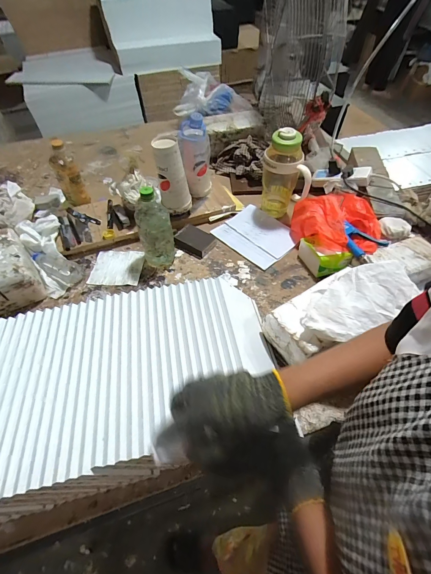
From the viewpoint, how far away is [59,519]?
426 millimetres

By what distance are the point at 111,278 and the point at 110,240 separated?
120 millimetres

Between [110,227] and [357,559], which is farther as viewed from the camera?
[110,227]

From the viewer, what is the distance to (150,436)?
1.313 ft

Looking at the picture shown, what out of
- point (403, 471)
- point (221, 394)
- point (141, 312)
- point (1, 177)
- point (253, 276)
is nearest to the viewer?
point (403, 471)

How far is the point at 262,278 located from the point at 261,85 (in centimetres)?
73.6

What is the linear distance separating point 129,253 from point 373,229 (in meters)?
0.632

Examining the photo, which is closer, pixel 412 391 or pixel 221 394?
pixel 412 391

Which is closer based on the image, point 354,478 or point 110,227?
point 354,478

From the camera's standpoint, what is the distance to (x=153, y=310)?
55.6 centimetres

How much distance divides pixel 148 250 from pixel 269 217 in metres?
0.361

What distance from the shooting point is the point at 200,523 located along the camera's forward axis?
40.05 inches

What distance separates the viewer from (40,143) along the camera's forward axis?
1117 mm

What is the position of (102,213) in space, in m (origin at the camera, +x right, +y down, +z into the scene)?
(-0.334, -0.218, 0.868)

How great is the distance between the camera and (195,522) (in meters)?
1.019

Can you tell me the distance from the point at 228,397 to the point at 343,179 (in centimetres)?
75.5

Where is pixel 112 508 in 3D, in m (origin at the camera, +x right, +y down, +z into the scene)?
(-0.154, 0.329, 0.437)

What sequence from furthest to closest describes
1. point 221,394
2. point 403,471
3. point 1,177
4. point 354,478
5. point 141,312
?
point 1,177 → point 141,312 → point 221,394 → point 354,478 → point 403,471

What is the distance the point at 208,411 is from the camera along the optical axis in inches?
13.31

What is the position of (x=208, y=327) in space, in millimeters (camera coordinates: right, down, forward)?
(-12, 72, 527)

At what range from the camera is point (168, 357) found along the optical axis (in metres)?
0.499

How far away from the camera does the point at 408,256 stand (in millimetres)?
685

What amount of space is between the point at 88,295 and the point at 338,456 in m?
0.610
